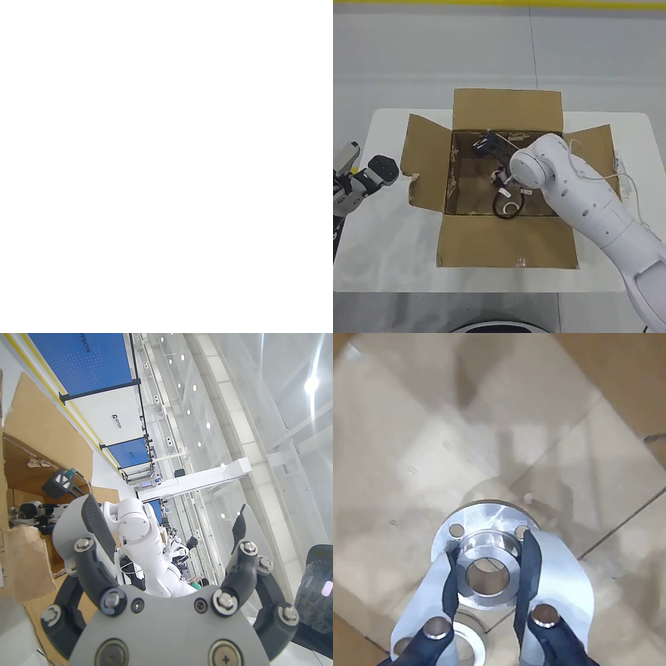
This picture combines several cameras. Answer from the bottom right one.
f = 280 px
How far does the spot at (379, 567) lie from the point of view of this shot? Report lengths in cm. Approx. 19.0 centimeters.
How far is the spot at (389, 641) from me, looking through this camera? Report lengths in cm. Approx. 20.3 centimeters.
Of the spot at (386, 520) and the spot at (551, 346), which is a longer way from the camera? The spot at (386, 520).
please estimate depth for the spot at (639, 430)
Report lengths in cm. Approx. 15.2 centimeters.
